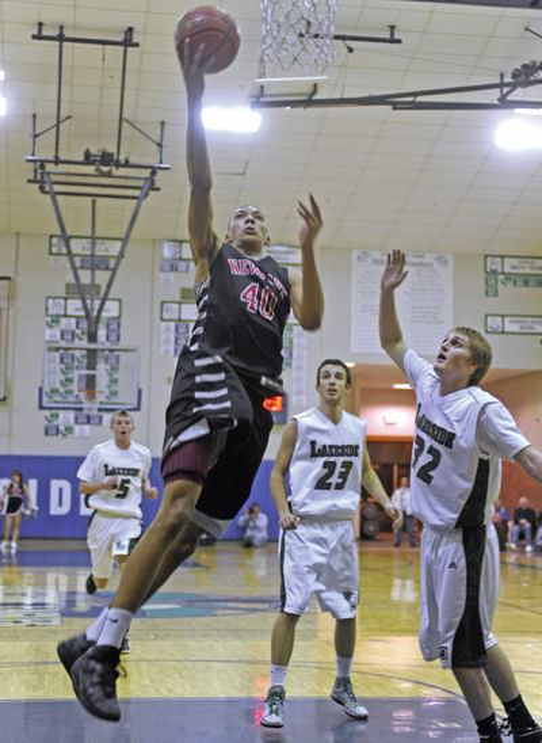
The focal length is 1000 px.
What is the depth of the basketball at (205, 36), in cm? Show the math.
Opposite edges: (208, 5), (208, 74)
Actual size: about 30.1 cm
Size in the image = 74 - 5 = 69 px
Depth = focal length * actual size / size in the image = 1000 * 30.1 / 69 = 436.2 cm
